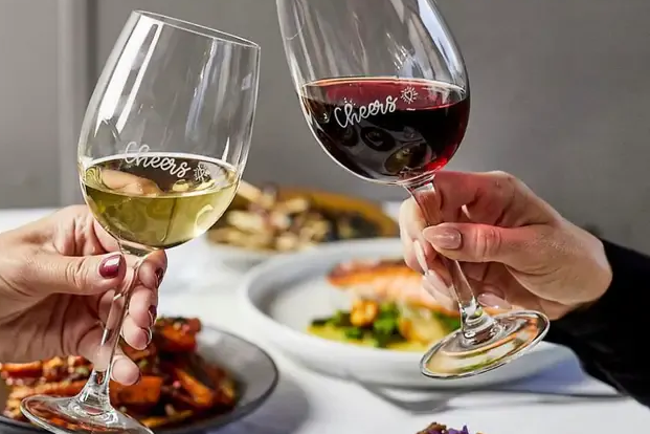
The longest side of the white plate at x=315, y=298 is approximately 24 cm.
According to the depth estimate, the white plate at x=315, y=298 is 132 cm from the camera.
